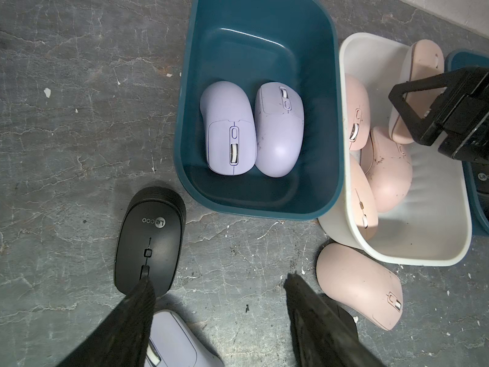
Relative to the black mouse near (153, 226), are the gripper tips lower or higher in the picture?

lower

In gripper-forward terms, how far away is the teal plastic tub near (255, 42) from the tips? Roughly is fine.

about 11 inches

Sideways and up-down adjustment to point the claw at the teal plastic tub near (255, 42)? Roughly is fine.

right: 2 inches; up: 4 inches

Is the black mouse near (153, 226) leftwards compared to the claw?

yes

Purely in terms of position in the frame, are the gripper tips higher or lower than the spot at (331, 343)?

higher

